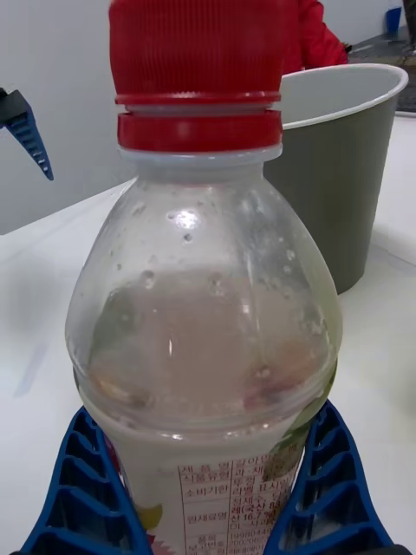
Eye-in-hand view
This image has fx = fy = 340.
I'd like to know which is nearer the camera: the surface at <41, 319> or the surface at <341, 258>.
surface at <341, 258>
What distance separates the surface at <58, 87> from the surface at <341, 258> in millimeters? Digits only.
989
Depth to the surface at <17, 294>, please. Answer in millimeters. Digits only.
599
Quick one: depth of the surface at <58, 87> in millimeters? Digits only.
985
